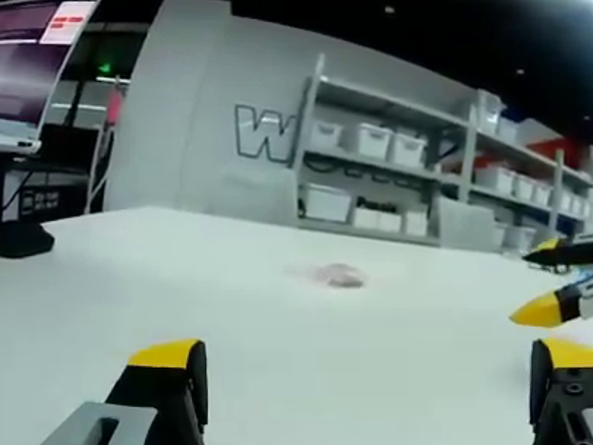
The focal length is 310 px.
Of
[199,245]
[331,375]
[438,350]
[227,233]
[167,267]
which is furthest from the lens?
[227,233]

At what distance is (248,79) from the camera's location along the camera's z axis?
2.860 metres

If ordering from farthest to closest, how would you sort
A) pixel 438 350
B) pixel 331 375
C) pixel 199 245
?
1. pixel 199 245
2. pixel 438 350
3. pixel 331 375

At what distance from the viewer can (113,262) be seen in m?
0.357

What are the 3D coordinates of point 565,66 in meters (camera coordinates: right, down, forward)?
(2.878, -1.767, 2.116)

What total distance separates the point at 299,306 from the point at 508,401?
241 millimetres

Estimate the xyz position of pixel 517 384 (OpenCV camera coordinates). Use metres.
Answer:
(0.170, 0.138, 0.179)

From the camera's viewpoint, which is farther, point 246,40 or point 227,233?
point 246,40

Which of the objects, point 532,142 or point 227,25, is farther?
point 532,142

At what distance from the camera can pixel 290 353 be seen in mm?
234

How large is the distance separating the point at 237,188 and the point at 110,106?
1902mm

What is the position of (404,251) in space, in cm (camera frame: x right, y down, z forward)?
(37.0, 10.1, 102.0)

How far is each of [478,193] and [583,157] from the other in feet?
9.078

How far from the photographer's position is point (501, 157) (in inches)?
118.62

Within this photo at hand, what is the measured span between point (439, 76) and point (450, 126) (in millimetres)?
1005

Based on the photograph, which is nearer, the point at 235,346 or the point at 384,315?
the point at 235,346

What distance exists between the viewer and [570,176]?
9.763ft

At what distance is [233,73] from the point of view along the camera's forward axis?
2821mm

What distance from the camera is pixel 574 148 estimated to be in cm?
347.6

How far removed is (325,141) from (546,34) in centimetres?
249.0

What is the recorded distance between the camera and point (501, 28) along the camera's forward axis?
6.839 ft

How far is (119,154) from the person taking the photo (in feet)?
8.267

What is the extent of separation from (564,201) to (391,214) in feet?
8.074
